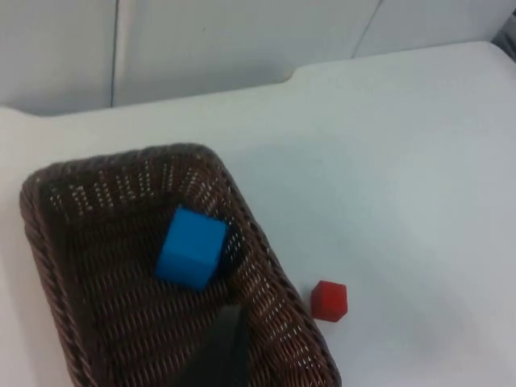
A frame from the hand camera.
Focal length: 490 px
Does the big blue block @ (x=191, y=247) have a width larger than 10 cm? No
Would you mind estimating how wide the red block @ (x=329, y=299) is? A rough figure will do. ~4 cm
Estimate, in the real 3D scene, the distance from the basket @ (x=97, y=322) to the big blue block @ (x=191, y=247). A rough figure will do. ~10 cm
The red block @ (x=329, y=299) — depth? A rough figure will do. ~49 cm
